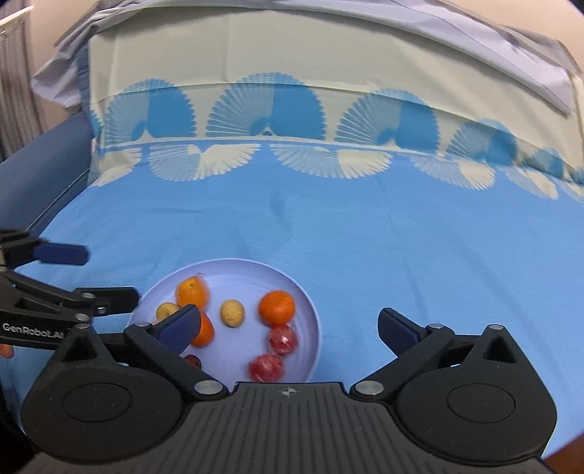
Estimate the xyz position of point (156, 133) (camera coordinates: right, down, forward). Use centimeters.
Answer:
(-33.1, -27.6, 57.8)

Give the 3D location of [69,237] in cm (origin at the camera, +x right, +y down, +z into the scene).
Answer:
(-40.7, -1.5, 38.3)

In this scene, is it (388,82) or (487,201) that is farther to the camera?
(388,82)

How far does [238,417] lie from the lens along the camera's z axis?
0.047 m

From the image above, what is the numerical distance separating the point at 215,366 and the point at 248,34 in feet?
2.081

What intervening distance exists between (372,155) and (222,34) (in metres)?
0.452

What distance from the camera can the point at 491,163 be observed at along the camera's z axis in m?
0.605

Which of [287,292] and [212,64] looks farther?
[212,64]

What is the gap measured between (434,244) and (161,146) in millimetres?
632

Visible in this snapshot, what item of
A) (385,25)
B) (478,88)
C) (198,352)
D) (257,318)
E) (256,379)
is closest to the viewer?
(256,379)

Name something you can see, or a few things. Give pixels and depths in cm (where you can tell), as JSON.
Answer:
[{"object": "plate", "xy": [255, 269], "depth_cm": 31.0}, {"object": "folded grey blanket", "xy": [438, 28]}, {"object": "blue sheet", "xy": [401, 237], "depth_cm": 37.7}]

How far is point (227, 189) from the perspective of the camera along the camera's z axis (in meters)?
0.482

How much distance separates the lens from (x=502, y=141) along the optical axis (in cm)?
56.4

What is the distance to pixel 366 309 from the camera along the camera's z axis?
0.943 feet

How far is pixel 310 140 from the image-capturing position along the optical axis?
61.0 cm

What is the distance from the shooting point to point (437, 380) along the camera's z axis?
0.054m

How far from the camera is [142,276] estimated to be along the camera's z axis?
328mm

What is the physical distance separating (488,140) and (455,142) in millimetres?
119
